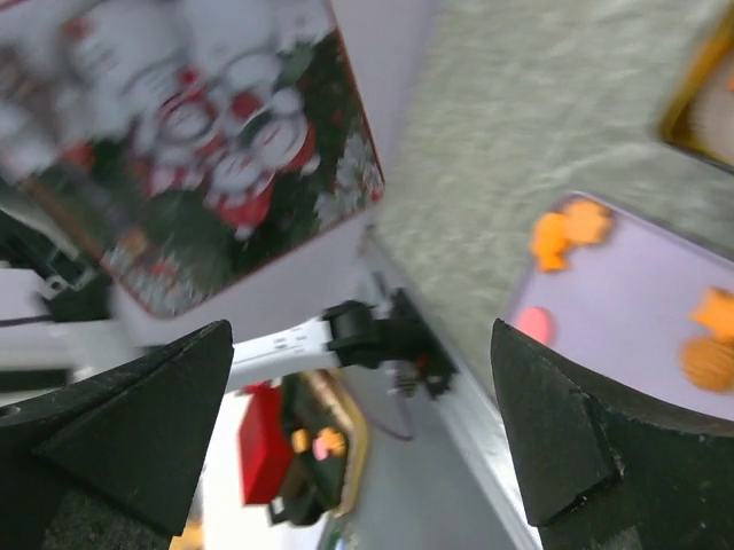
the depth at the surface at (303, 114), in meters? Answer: 0.25 meters
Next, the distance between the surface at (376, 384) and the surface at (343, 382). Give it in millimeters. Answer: 147 millimeters
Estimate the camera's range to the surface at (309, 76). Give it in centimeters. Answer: 24 centimeters
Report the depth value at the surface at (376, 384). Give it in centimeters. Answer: 82 centimeters
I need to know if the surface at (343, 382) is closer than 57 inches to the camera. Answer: Yes
